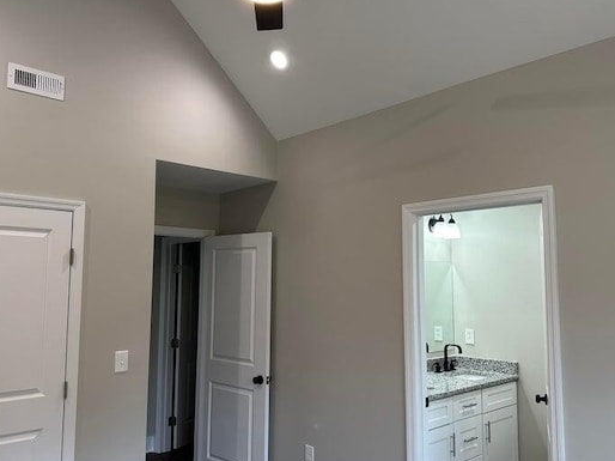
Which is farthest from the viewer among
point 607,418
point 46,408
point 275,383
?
point 275,383

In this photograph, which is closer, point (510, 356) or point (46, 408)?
point (46, 408)

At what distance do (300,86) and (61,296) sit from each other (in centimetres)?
201

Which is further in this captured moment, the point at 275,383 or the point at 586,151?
the point at 275,383

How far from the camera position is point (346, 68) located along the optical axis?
3127 mm

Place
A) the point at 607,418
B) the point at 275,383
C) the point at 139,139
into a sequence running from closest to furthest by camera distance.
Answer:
1. the point at 607,418
2. the point at 139,139
3. the point at 275,383

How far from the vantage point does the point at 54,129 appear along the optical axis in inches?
108

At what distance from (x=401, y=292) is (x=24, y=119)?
2337 mm

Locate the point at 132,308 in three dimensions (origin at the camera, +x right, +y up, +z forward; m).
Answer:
(-1.06, -0.47, 2.98)

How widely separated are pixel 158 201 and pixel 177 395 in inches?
85.0

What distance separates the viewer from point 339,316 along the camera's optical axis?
338 cm

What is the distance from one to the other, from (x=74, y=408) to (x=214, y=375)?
152cm

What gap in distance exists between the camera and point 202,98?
342 cm

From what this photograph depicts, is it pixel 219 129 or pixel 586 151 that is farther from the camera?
pixel 219 129

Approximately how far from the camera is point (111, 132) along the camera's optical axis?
9.70 feet

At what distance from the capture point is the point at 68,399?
8.79 ft

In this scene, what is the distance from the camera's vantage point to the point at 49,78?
2.74 meters

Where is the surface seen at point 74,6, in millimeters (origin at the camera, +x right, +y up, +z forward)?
(-1357, 1303, 2874)

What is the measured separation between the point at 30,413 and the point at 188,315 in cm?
259

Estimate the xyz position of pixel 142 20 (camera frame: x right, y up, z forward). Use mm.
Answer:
(-1050, 1334, 3152)

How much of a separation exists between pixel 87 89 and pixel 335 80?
1517 millimetres

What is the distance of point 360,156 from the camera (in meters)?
3.37

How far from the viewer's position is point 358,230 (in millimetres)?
3326
